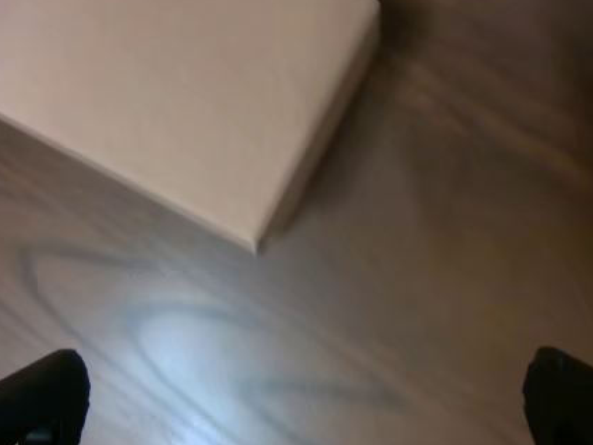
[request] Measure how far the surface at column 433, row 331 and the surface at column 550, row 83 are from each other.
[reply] That's roughly 0.188 meters.
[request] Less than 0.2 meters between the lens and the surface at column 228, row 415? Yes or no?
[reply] no
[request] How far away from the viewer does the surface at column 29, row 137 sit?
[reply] Depth: 0.333 meters.
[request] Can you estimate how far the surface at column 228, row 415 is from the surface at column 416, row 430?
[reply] They're about 0.130 meters apart.
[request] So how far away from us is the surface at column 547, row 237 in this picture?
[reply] It's roughly 0.303 meters from the lens.
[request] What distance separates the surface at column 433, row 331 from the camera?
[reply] I'd estimate 0.308 meters.
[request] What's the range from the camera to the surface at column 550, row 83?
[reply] The depth is 0.305 meters.
